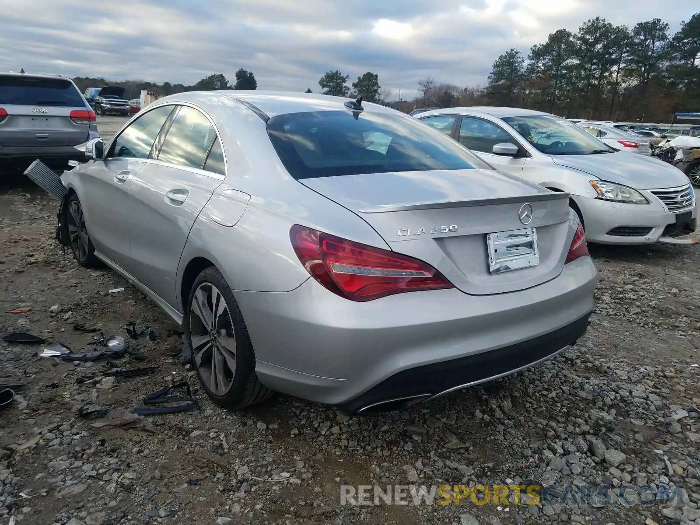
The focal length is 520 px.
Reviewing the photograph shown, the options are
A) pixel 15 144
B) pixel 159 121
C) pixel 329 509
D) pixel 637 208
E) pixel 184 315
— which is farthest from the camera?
pixel 15 144

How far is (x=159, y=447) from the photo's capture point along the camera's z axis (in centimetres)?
238

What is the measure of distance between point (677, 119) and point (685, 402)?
5685 centimetres

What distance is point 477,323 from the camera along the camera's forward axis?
2049 mm

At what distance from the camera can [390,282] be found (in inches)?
76.5

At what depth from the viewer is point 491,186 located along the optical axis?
2.42 metres

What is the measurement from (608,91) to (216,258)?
64.7m

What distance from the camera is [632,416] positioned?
271 cm

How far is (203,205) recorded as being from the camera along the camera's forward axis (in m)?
2.61

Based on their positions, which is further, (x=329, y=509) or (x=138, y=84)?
(x=138, y=84)

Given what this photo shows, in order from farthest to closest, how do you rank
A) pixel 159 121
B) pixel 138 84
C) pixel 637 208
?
pixel 138 84
pixel 637 208
pixel 159 121

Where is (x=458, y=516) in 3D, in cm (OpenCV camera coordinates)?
(42, 99, 202)

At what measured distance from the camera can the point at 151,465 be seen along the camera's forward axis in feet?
7.39

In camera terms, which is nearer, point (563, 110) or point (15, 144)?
point (15, 144)

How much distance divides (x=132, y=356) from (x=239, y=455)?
1.28m

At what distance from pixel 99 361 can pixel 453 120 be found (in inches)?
210

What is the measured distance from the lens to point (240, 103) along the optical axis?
9.52ft

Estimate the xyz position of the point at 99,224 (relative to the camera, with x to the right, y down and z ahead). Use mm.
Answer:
(-1958, -295, 4066)

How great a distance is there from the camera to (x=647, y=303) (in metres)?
4.38

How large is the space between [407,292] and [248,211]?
2.73ft

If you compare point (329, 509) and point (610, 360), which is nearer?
point (329, 509)

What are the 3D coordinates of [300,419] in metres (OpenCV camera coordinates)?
(-0.25, 0.79, 2.62)

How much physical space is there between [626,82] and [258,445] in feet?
214
